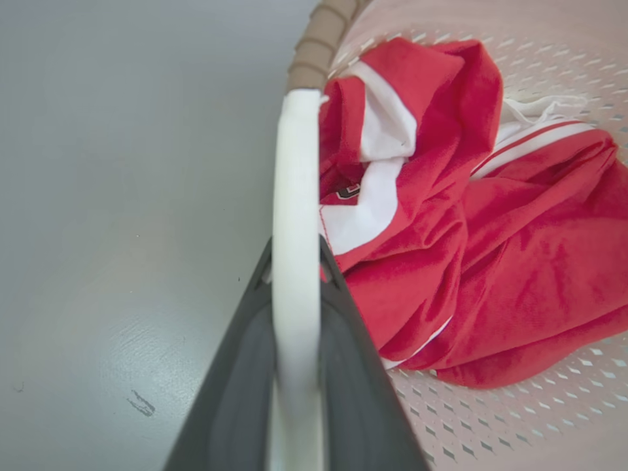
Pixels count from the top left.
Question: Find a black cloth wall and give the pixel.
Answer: Black cloth wall not visible

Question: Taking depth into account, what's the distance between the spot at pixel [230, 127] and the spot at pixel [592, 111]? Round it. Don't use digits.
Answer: Twenty-three centimetres

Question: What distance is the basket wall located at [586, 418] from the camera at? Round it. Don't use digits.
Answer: Twenty centimetres

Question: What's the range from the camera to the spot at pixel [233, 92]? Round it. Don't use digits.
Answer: Twenty-one centimetres

